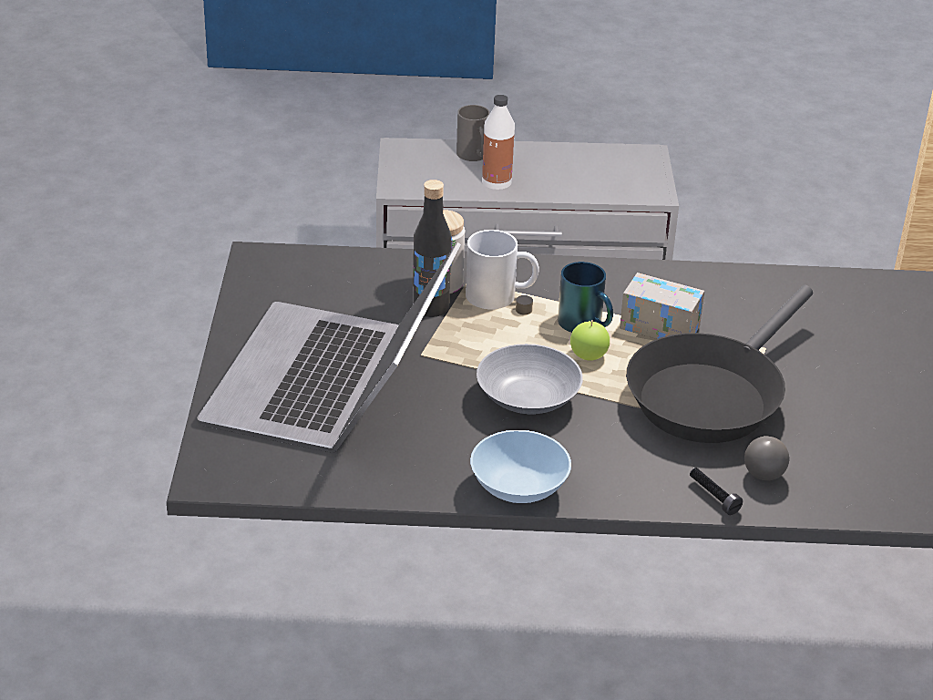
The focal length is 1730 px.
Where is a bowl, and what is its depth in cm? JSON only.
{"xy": [529, 377], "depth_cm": 267.1}
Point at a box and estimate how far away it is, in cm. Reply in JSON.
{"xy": [661, 307], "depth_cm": 273.3}
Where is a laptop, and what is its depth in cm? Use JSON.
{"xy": [312, 372], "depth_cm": 265.7}
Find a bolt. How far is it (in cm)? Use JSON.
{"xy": [718, 492], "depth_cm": 244.7}
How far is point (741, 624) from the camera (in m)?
3.443
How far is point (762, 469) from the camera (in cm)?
246.8
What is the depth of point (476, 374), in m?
2.614
